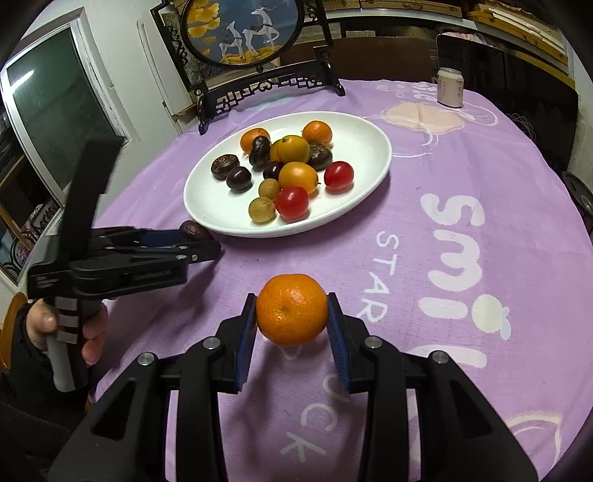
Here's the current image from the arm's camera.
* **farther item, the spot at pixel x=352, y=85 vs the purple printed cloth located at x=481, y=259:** spot at pixel x=352, y=85
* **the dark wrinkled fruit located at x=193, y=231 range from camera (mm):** 206
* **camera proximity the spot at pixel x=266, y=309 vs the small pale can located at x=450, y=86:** spot at pixel x=266, y=309
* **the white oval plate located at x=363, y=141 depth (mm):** 265
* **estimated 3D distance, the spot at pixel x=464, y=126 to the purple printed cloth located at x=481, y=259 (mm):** 293
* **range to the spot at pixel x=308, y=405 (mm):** 119
